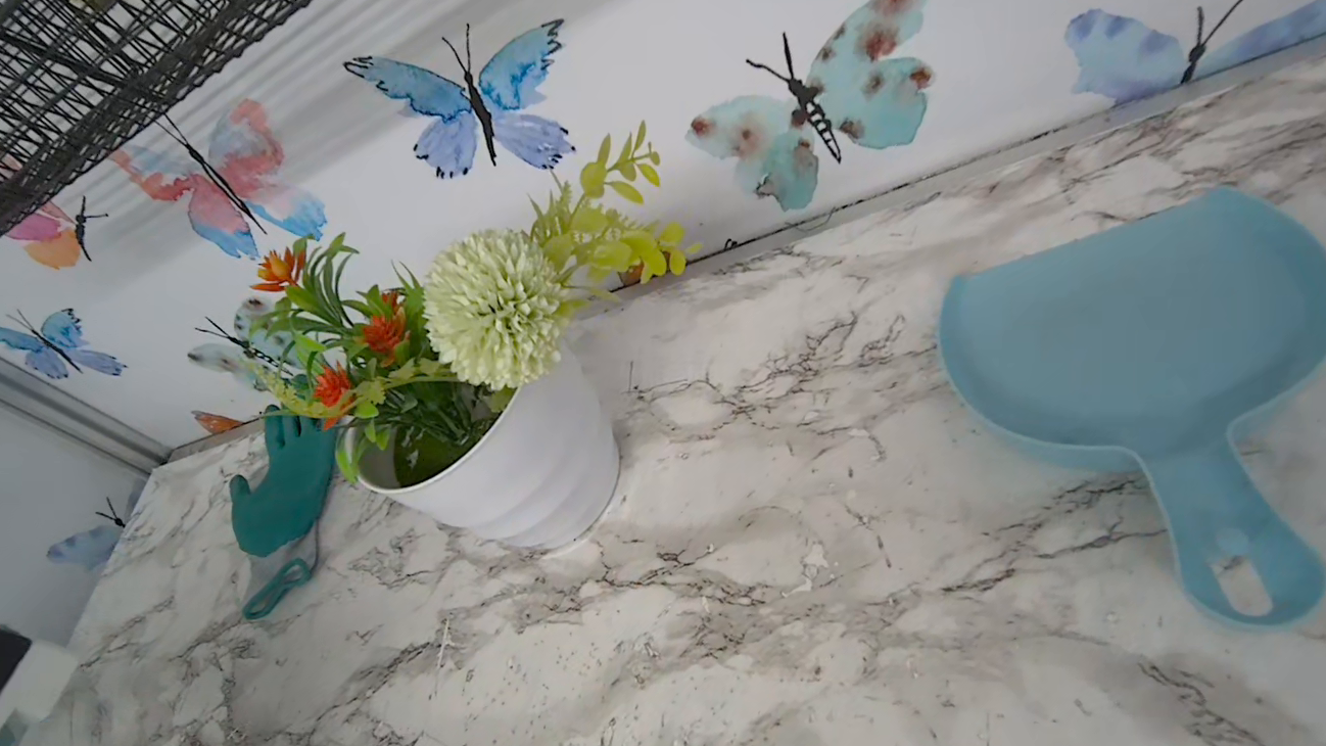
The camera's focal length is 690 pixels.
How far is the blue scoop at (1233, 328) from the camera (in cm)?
27.6
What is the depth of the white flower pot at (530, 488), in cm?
37.4
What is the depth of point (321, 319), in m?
0.333
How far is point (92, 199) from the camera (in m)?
0.528
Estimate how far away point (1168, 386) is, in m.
0.286
